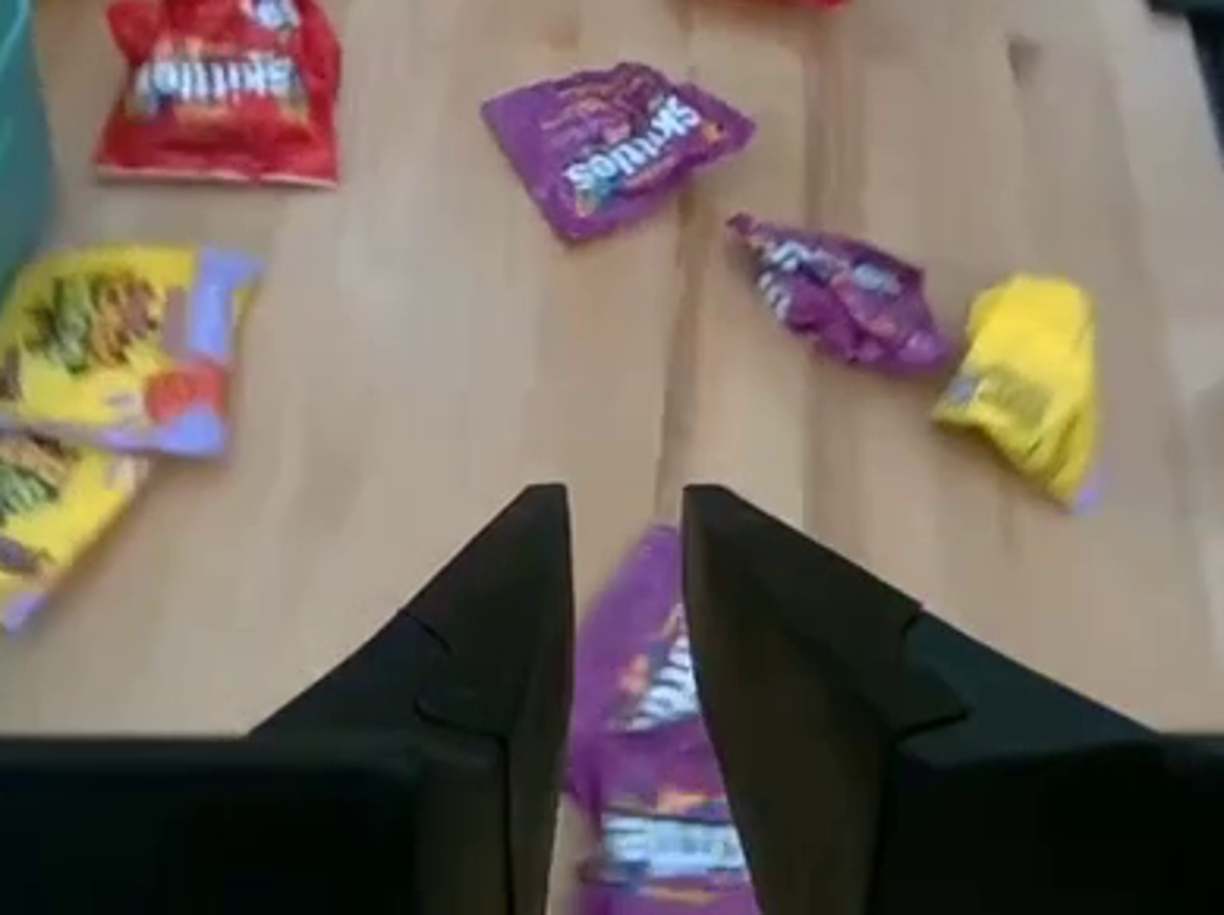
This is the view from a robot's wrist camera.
Q: how wide would u say the yellow candy packet at (1017, 397) is
Report lengths in cm. Number only.
A: 5.2
Q: Tell me the distance from the camera to the purple packet at (844, 290). Report lengths in cm. Number only.
A: 35.3
Q: Figure out the length of the purple packet at (844, 290). Report lengths in cm. Number only.
A: 7.2
